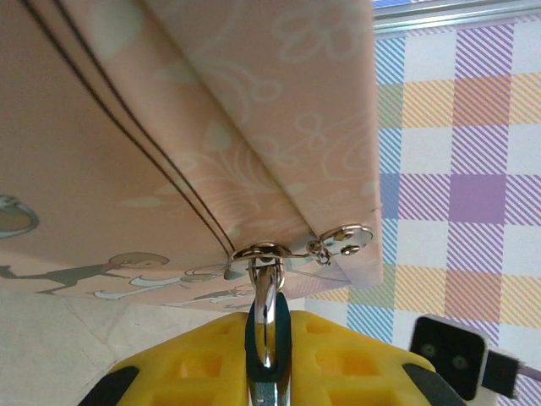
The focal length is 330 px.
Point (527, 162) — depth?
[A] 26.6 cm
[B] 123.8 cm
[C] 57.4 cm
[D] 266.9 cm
[C]
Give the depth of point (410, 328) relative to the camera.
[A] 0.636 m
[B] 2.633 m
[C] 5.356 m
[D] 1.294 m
[A]
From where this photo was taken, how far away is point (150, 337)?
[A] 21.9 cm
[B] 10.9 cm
[A]
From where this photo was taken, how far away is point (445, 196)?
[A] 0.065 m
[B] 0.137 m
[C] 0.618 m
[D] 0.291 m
[C]
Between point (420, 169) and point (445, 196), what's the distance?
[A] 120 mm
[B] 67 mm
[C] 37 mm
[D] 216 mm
[B]
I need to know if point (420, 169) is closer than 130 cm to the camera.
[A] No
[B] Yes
[B]
